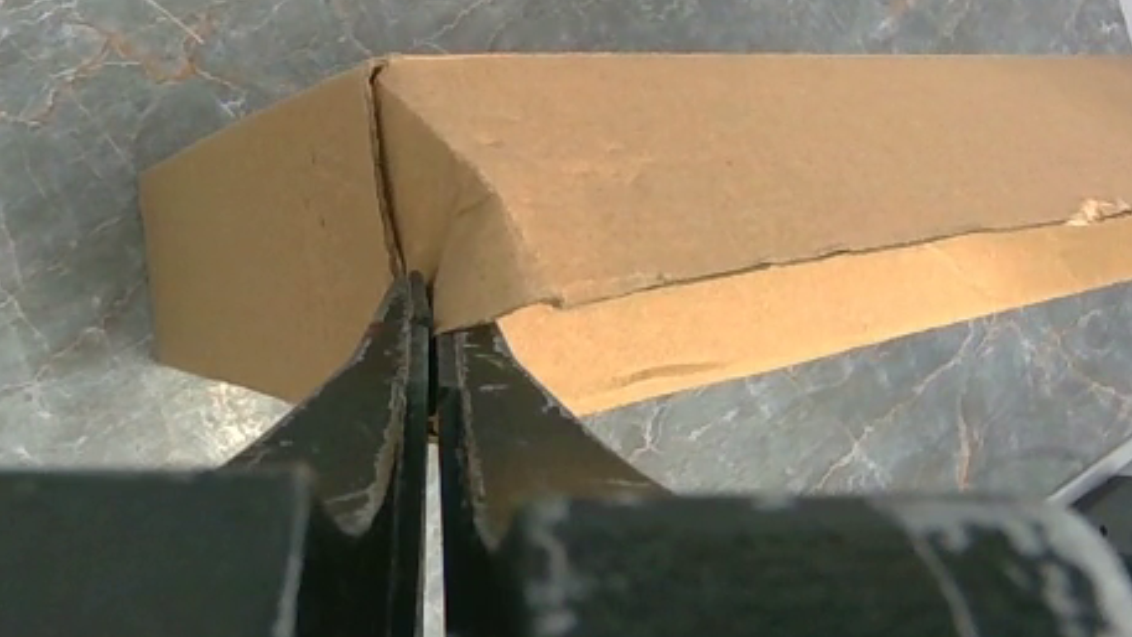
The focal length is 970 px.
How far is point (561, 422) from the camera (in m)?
0.091
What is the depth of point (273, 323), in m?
0.208
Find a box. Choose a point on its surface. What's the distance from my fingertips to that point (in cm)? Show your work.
Where the fingertips would meet: at (433, 308), depth ≈ 14.9 cm
Box: at (667, 221), depth ≈ 13.0 cm
Ahead = object depth - fingertip depth = 13.0 - 14.9 = -1.9 cm
Right of the fingertips ≈ 3.2 cm
Down from the fingertips ≈ -1.4 cm
Straight-line distance = √(ahead² + right² + down²) = √((-1.9)² + 3.2² + (-1.4)²) = 4.0 cm
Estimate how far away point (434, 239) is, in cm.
14.1
